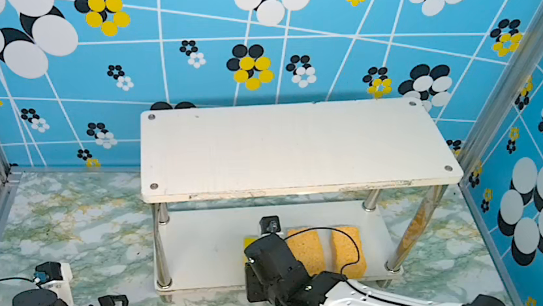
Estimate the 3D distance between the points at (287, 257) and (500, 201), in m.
0.69
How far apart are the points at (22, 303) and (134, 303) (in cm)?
38.7
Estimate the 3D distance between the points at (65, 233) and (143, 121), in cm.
41.4
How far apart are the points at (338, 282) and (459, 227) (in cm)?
61.0
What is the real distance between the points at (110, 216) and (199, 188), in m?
0.47
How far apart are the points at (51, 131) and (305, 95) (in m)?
0.62
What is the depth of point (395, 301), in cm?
57.8
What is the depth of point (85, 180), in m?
1.22
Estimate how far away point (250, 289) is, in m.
0.84
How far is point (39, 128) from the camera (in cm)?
117.7
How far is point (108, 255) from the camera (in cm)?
106.4
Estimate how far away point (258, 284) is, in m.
0.84
